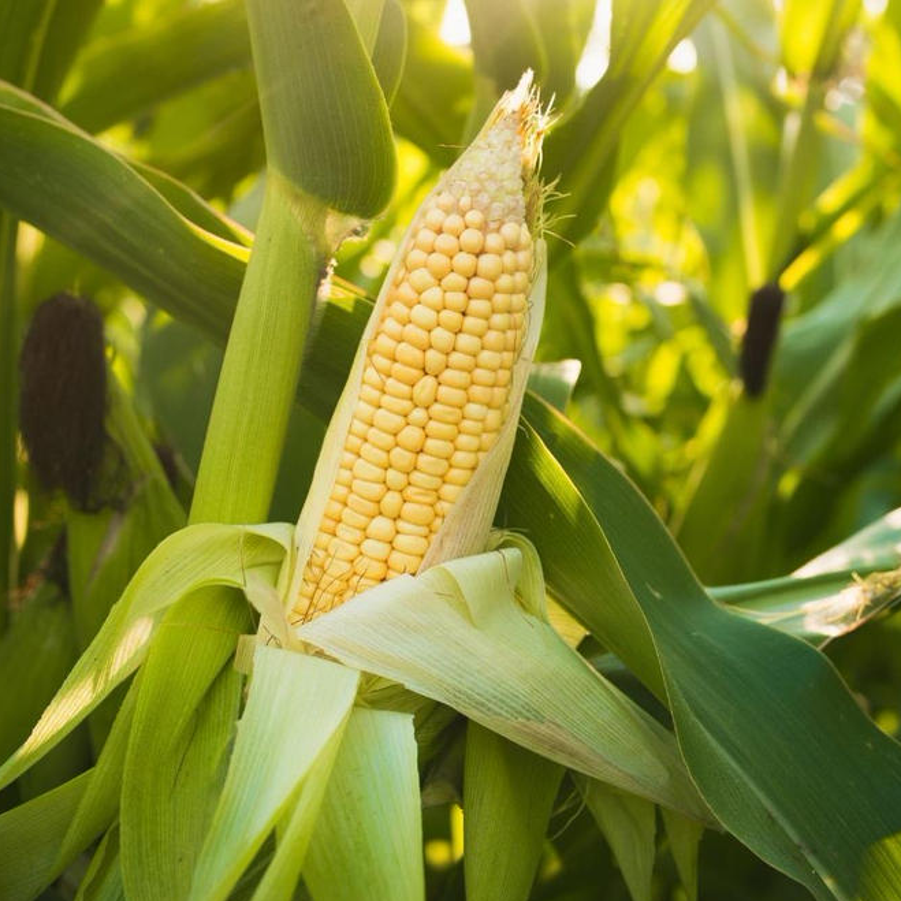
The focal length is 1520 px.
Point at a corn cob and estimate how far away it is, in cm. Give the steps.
Pixel: (431, 376)
Edges: (305, 621), (527, 77)
Span in pixels = sqrt((527 - 305)^2 + (621 - 77)^2) = 588 px
Physical span: about 16.3 cm
Distance from the camera = focal length * physical span / span in pixels = 1520 * 16.3 / 588 = 42.1 cm
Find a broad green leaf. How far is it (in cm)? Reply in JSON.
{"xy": [70, 196], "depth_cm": 46.5}
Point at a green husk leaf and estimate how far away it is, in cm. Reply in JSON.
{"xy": [118, 647], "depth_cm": 39.8}
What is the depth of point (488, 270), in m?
0.422
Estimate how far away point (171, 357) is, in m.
0.635
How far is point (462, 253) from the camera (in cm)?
42.1
